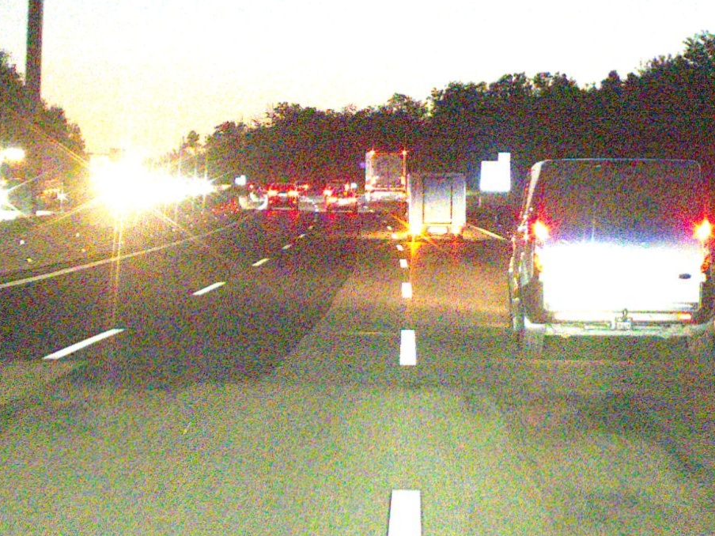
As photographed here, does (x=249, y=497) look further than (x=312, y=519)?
Yes

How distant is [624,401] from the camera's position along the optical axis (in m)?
20.8

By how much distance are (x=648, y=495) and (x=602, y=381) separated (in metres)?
8.97

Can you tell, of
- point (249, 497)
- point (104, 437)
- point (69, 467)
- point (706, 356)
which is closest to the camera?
point (249, 497)

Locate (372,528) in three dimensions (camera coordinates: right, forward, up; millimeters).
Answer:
(69, 12840, -1223)

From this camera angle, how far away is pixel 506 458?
16.4 meters

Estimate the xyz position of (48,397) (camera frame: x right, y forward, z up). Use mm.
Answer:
(-2374, 20955, -991)

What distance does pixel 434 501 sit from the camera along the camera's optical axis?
14.1 metres

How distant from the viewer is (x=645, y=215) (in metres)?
25.2

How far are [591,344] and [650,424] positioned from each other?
388 inches

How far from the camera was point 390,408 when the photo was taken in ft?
66.0

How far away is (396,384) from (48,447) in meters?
6.30

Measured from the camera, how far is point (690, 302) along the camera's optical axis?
2524cm

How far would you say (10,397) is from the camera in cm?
2092

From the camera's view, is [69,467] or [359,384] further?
[359,384]

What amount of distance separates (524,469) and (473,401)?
4.86 metres

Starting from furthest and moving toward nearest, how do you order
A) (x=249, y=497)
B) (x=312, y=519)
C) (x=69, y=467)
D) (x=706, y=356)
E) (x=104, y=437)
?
(x=706, y=356), (x=104, y=437), (x=69, y=467), (x=249, y=497), (x=312, y=519)

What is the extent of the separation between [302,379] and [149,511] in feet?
31.9

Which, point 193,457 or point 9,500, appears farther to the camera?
point 193,457

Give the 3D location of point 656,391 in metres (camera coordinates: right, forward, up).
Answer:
(2.45, 22.13, -1.00)

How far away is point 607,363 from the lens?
25817 mm

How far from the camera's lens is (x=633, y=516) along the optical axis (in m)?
13.5

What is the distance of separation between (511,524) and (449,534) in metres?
0.44
